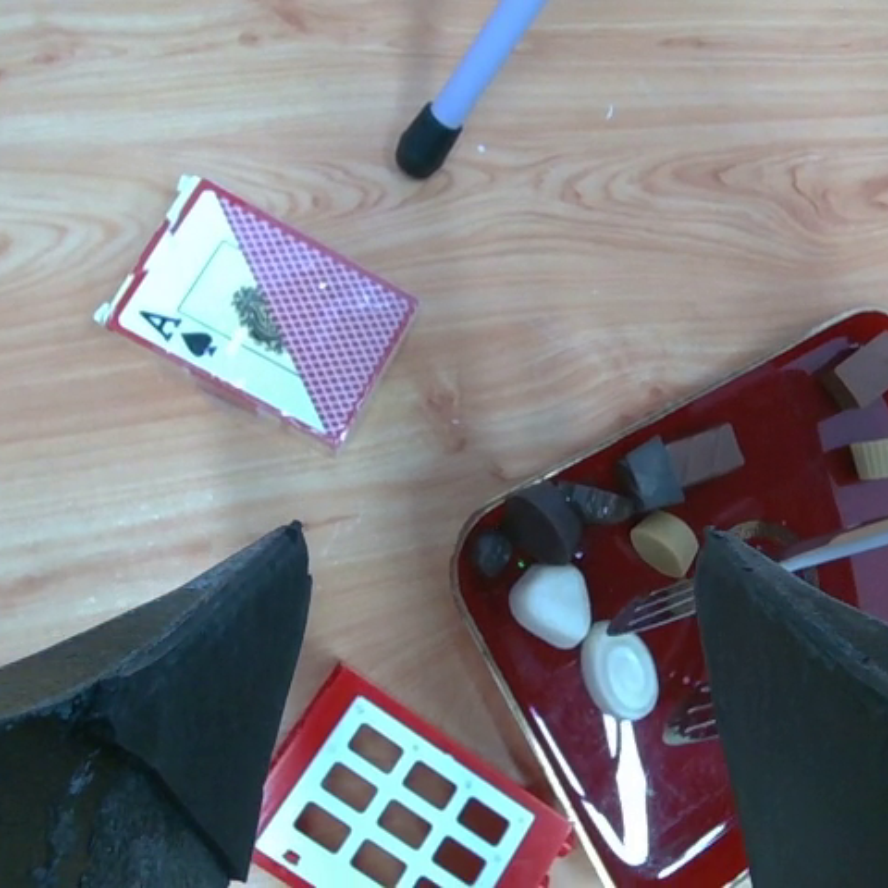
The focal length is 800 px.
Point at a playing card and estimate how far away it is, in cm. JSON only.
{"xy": [241, 296], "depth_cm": 28.3}
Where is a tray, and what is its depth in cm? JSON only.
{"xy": [642, 794], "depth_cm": 30.7}
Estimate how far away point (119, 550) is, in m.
0.279
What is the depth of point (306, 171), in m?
0.318
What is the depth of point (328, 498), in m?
0.299
